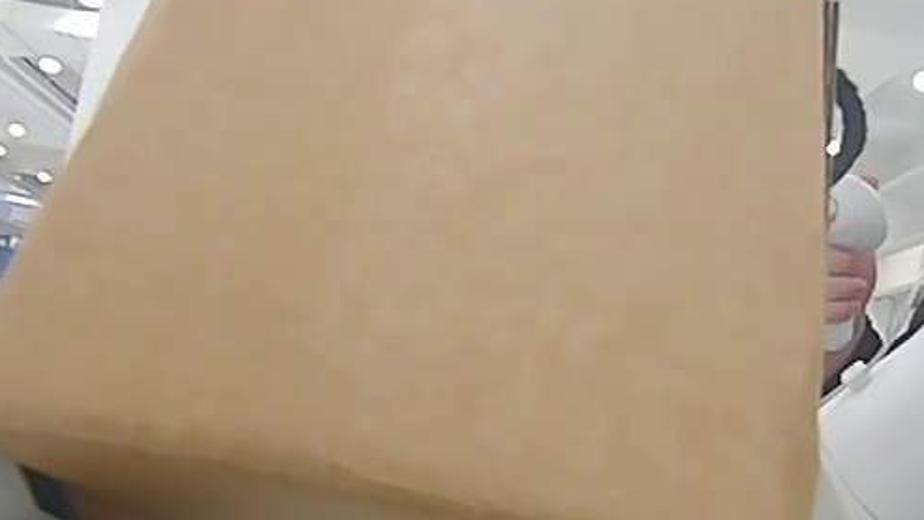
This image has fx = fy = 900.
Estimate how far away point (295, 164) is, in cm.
9.9
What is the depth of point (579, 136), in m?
0.10
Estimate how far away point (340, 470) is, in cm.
8.2
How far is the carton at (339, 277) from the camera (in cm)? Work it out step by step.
Actual size ~ 8.3 cm
Opposite edges: (49, 205), (815, 396)
Apparent size = sqrt((815 - 49)**2 + (396 - 205)**2) = 789 px
Distance = focal length * actual size / apparent size = 900 * 8.3 / 789 = 9.5 cm
